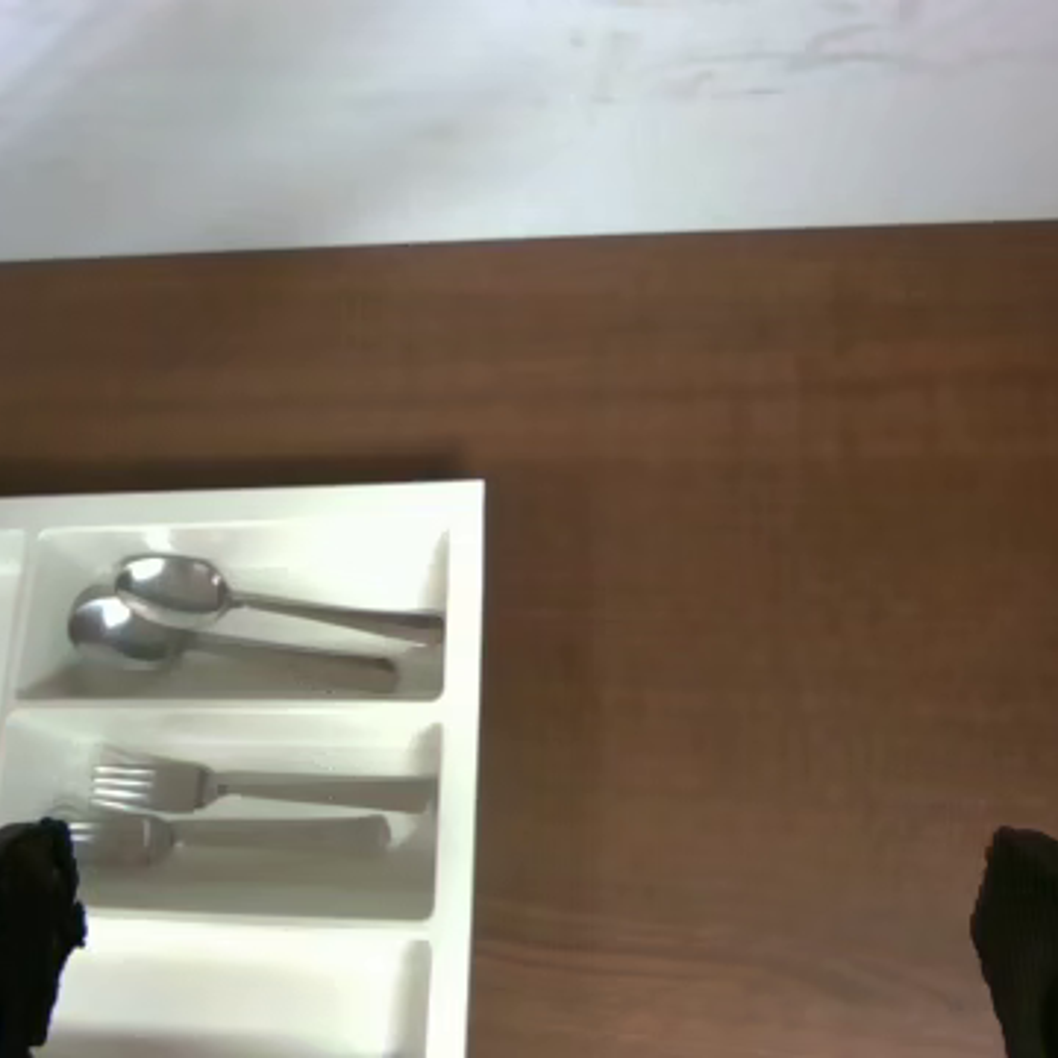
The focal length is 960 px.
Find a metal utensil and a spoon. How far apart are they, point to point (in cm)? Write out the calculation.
Metal utensil: pixel (142, 783), depth: about 51.8 cm
Spoon: pixel (121, 642), depth: about 53.2 cm
Difference in the image plane: about 7.7 cm
Depth difference = 53.2 - 51.8 = 1.4 cm
Total distance = sqrt(difference in the image plane^2 + depth difference^2) = sqrt(7.7^2 + 1.4^2) = 7.8 cm
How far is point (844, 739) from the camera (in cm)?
48.0
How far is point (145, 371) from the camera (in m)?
0.620
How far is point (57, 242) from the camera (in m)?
0.645
